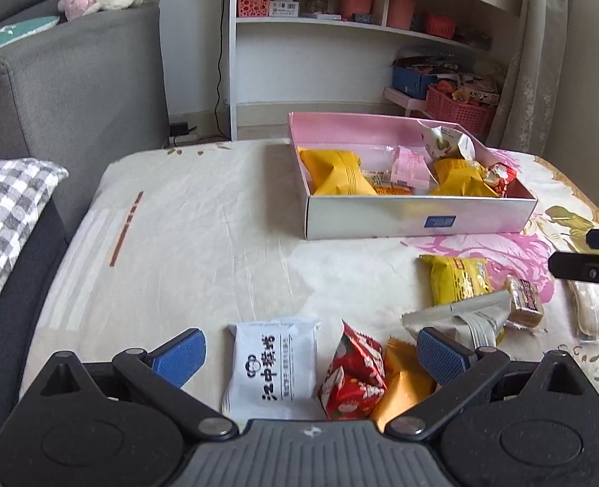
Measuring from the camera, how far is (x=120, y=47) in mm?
537

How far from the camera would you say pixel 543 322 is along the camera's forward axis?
220 millimetres

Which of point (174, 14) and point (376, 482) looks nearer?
point (376, 482)

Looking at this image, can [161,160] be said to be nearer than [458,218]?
No

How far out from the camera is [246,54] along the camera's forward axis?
3.440 feet

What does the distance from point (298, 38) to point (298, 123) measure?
0.874m

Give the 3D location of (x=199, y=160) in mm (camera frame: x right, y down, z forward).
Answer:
(-123, -102, 380)

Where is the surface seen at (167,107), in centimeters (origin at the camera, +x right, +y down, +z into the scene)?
(-48.7, -50.3, 106.2)

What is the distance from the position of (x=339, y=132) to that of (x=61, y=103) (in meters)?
0.414

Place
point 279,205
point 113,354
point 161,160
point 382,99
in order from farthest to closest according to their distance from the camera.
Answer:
point 382,99, point 161,160, point 279,205, point 113,354

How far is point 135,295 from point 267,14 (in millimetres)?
971

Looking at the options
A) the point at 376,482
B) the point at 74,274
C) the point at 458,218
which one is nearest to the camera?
the point at 376,482

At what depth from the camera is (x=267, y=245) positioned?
0.919 feet

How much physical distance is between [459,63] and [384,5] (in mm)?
384

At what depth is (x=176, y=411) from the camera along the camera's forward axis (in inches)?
2.50

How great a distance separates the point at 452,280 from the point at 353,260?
0.277ft

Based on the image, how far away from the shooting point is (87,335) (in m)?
0.200

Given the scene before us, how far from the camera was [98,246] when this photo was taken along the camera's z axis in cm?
26.7

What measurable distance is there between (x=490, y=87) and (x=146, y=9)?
1.079 meters

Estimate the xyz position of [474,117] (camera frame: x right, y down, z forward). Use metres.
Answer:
(0.580, -0.427, 0.926)

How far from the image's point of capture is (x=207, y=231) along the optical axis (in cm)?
28.8

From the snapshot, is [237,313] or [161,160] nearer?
[237,313]

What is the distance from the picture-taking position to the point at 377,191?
12.56 inches
